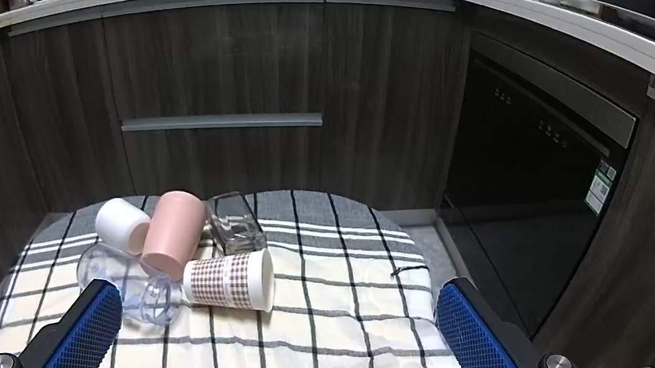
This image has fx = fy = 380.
[INFO] the pink cup at column 178, row 218 grasp width (millimeters): 68
[INFO] deeper object, the checked paper cup at column 240, row 279 vs the white cup at column 119, row 223: white cup
[INFO] the pink cup at column 178, row 218 distance from lens (millimeters): 477
